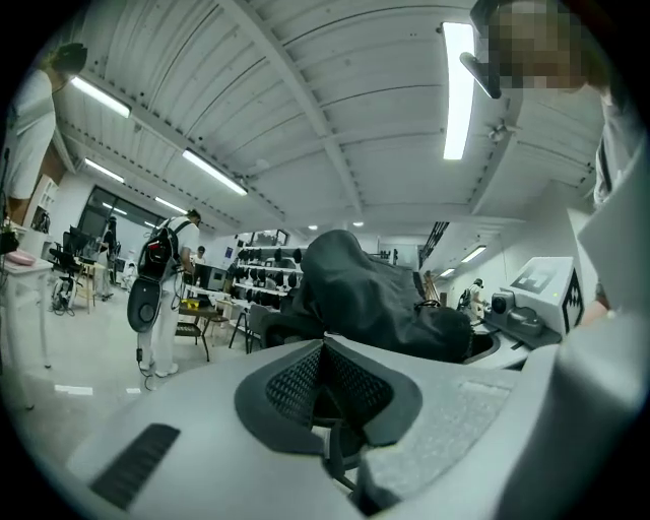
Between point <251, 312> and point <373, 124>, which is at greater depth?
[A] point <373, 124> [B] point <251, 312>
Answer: B
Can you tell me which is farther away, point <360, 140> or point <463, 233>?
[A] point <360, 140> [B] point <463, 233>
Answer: B
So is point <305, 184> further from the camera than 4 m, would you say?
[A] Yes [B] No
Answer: B
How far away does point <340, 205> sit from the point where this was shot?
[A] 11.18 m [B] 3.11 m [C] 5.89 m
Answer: B
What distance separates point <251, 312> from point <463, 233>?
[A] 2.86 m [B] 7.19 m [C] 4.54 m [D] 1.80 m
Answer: C
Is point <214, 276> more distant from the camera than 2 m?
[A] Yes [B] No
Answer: A
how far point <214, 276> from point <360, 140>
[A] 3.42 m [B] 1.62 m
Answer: A
